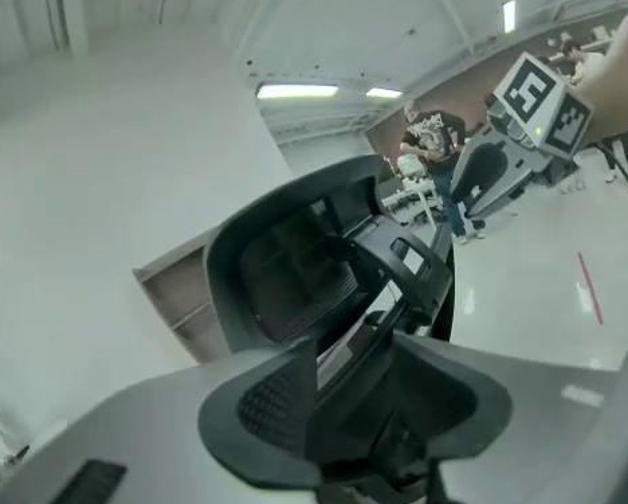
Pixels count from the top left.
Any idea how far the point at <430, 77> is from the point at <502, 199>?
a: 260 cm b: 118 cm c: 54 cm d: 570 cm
d
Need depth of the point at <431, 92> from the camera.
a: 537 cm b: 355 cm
b
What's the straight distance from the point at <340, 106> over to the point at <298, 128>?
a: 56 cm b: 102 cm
b
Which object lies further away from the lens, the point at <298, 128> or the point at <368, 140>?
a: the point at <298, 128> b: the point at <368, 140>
b
